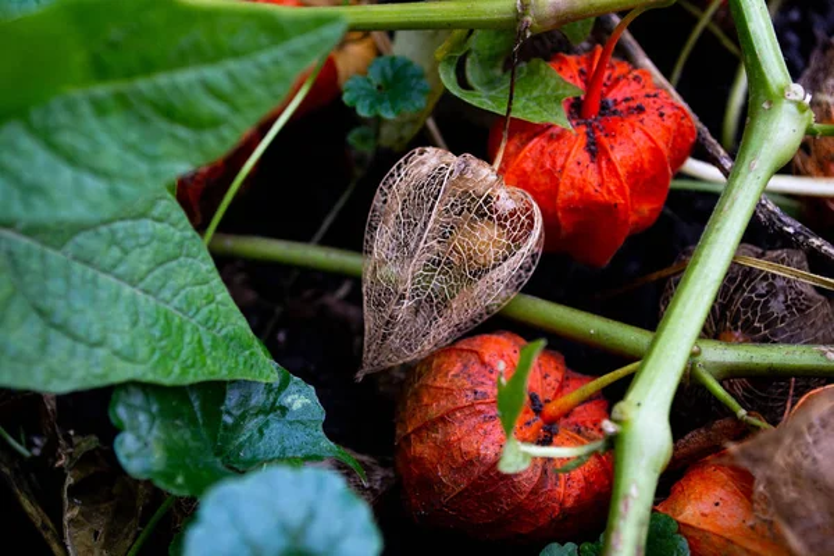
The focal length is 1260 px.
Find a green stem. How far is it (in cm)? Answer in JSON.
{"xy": [260, 152], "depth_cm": 30.1}
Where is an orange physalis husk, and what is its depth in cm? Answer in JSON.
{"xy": [598, 159], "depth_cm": 29.8}
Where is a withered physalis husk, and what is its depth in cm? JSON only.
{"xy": [442, 253], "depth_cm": 28.1}
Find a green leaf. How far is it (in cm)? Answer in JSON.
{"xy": [216, 430], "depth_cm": 24.8}
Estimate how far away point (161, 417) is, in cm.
24.0
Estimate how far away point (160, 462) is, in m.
0.234
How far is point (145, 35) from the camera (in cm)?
19.7
